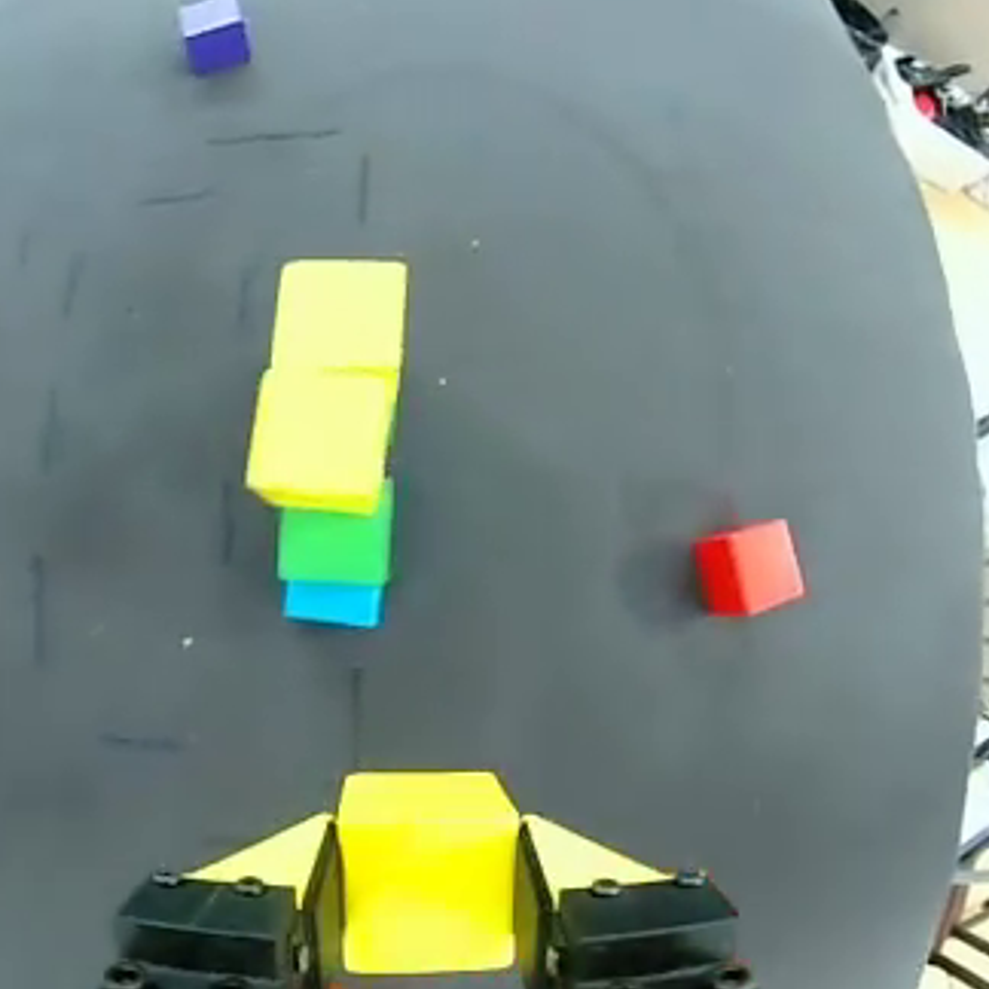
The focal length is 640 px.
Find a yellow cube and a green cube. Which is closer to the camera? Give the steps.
Yellow cube: pixel (318, 447), depth ≈ 14.7 cm
Green cube: pixel (325, 544), depth ≈ 17.6 cm
Comparison: 14.7 < 17.6
Answer: yellow cube
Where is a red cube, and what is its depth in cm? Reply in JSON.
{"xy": [746, 566], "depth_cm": 21.2}
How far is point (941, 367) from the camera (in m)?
0.256
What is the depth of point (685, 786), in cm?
23.9
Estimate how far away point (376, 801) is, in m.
0.112
